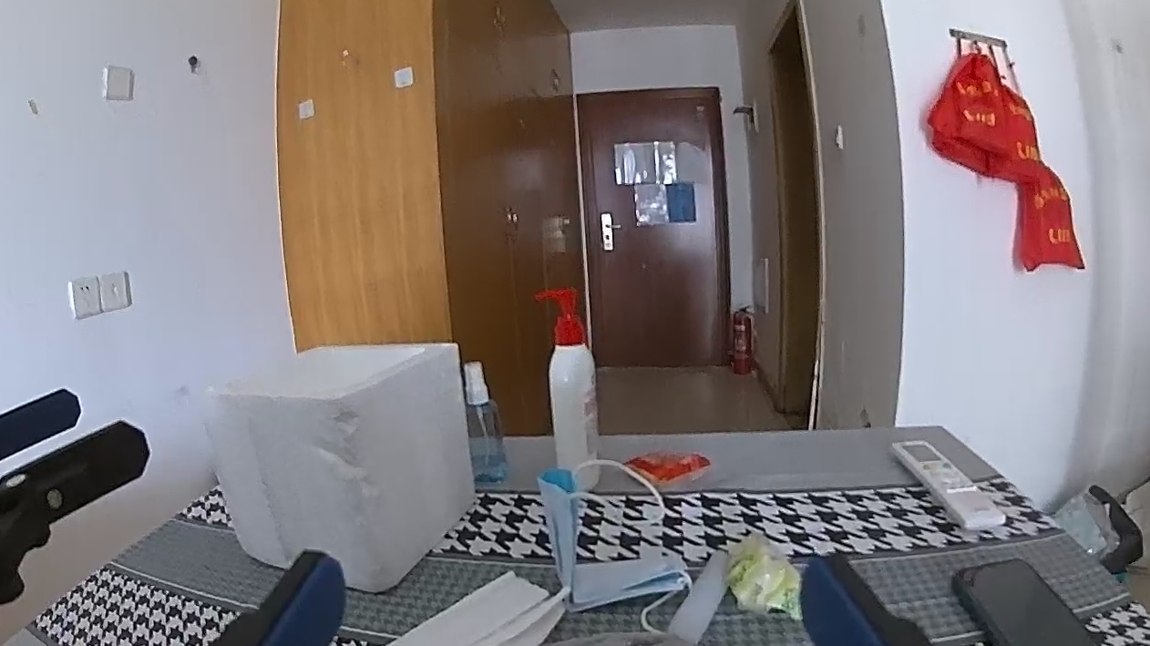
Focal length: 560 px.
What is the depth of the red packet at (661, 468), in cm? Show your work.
True size ≈ 7.6 cm
Endpoints: (631, 468), (707, 468)
Size in the image = 707 - 631 = 76 px
Depth = focal length × true size / size in the image = 560 × 7.6 / 76 = 56.0 cm
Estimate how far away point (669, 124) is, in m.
3.567
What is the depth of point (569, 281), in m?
3.443
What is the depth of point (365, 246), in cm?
157.8
